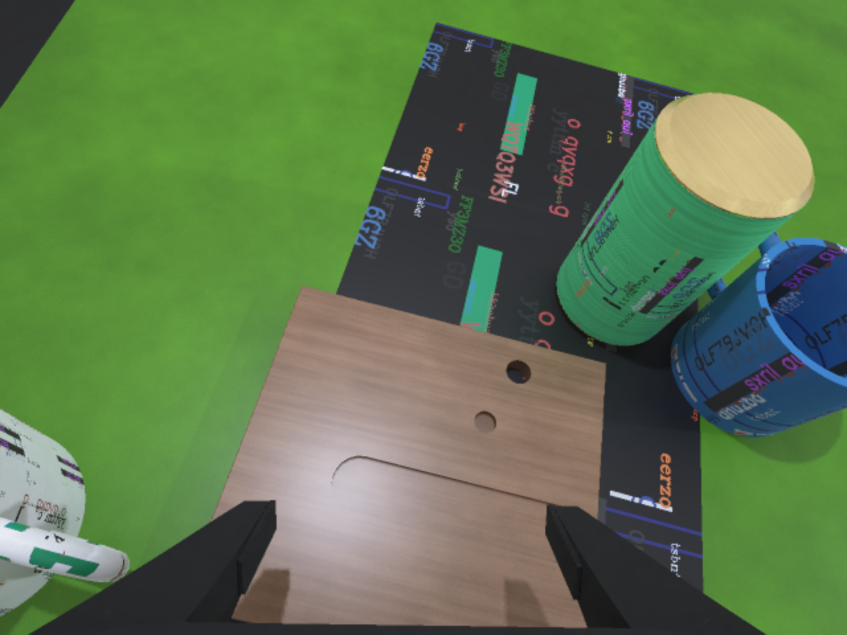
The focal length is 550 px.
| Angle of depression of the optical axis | 61° |
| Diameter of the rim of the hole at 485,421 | 0.01 m |
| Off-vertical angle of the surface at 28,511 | 0° |
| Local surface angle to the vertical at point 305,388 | 90° |
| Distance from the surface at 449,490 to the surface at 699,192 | 0.16 m |
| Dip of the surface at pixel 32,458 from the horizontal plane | 90° |
